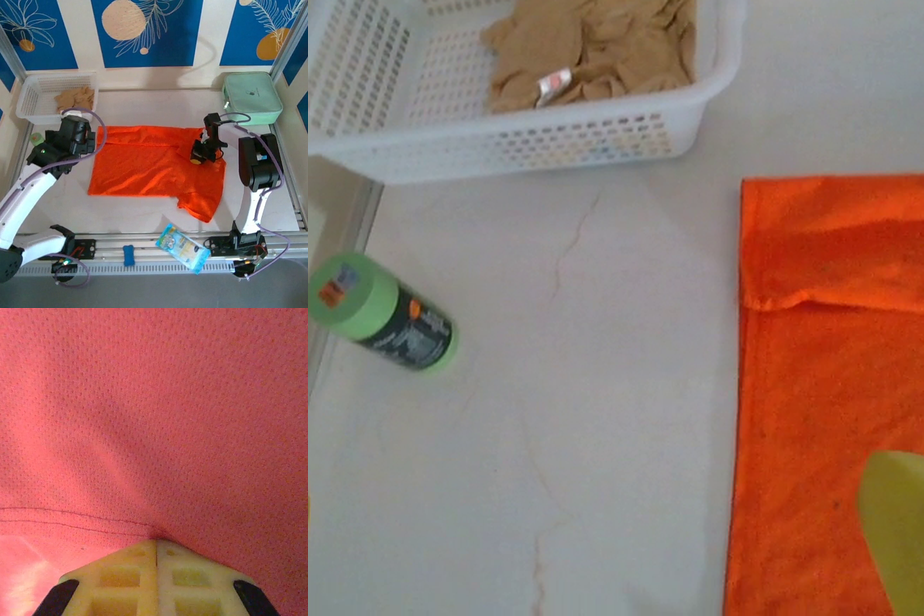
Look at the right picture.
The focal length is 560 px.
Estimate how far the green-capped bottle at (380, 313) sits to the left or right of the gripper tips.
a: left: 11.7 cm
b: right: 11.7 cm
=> a
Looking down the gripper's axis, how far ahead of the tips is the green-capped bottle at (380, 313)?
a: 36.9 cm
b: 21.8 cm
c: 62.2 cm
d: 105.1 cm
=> b
